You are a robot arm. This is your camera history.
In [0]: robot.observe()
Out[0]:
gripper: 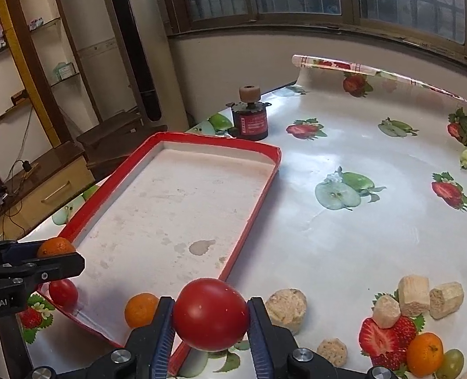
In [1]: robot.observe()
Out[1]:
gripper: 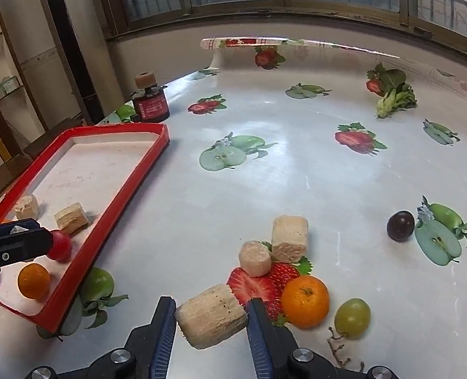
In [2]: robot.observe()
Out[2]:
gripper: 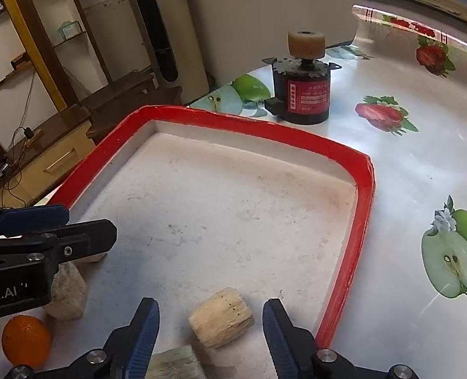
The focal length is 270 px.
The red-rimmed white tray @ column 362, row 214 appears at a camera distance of 14.5 cm.
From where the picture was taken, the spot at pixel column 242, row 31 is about 153.8 cm away.
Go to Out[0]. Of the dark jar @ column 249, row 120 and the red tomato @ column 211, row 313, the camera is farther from the dark jar.
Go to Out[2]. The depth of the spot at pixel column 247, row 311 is 11.7 cm.
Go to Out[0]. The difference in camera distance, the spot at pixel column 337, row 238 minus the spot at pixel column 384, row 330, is 8.6 cm.
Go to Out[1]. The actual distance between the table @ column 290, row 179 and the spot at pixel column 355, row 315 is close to 16.7 cm.
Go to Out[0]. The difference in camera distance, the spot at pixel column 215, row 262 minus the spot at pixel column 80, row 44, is -135.5 cm.
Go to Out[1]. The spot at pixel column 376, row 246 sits 21.2 cm from the camera.
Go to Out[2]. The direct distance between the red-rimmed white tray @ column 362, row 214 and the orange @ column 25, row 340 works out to 21.2 cm.
